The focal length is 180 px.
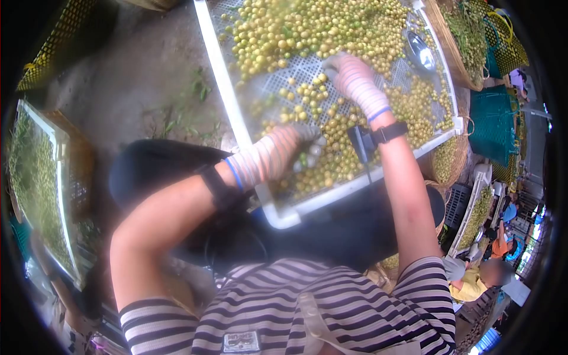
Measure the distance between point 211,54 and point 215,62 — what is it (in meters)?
0.020

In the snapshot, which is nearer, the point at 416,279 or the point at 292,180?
the point at 416,279

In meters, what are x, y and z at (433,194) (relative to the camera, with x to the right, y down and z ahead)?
(0.372, 0.049, 0.327)

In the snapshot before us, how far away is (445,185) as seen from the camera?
0.657 meters

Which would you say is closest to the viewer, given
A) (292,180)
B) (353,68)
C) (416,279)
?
(416,279)

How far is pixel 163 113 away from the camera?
0.529m

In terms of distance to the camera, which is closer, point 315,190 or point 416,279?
point 416,279

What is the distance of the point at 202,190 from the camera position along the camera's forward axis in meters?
0.209

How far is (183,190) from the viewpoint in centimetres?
20.0

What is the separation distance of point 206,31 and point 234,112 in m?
0.190

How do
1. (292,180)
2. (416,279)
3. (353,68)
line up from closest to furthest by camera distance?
(416,279) → (353,68) → (292,180)

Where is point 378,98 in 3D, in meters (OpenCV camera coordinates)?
(0.170, -0.131, 0.264)

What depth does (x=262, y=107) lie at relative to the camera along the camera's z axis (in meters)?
0.336

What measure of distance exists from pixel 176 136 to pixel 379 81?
670 mm

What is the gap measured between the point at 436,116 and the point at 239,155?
0.678 metres

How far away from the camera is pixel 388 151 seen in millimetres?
263

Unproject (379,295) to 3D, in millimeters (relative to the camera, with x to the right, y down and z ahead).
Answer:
(134, 166, 181)

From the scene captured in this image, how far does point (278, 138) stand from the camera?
0.249 m

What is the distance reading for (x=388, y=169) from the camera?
0.275 m

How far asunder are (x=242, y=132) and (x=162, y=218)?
19.8cm

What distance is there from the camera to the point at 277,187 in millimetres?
370

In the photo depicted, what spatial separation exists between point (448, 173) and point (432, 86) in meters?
0.567
